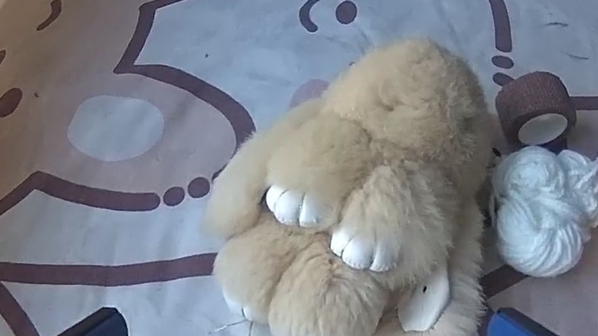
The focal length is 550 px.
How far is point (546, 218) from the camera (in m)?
0.237
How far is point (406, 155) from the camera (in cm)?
21.8
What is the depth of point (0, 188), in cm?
29.9
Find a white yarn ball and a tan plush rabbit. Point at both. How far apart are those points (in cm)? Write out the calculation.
White yarn ball: pixel (550, 201), depth ~ 24.0 cm
Tan plush rabbit: pixel (346, 218), depth ~ 21.1 cm
Difference in the image plane ~ 10.0 cm
Depth difference = 24.0 - 21.1 = 2.9 cm
Straight-line distance = sqrt(difference in the image plane**2 + depth difference**2) = sqrt(10.0**2 + 2.9**2) = 10.4 cm
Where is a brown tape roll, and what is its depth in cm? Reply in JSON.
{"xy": [534, 106], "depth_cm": 27.0}
